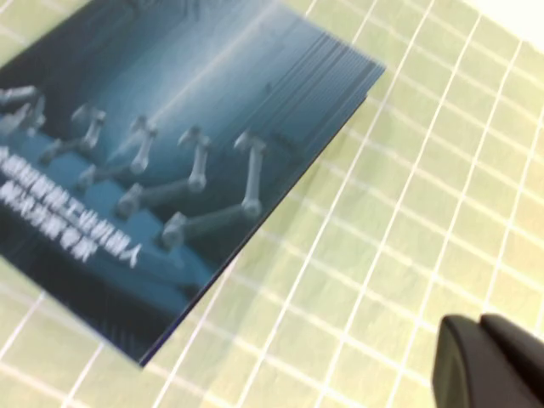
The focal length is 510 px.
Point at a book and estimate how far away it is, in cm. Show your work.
Location: (161, 154)
Opposite edges: (42, 37), (264, 221)
Span in the image = √((264 − 42)² + (221 − 37)²) = 288 px
Physical span ≈ 21.1 cm
Distance from the camera = focal length × physical span ÷ span in the image = 510 × 21.1 ÷ 288 = 37.4 cm
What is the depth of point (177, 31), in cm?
40.6
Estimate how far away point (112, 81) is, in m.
0.38
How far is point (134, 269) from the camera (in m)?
0.33
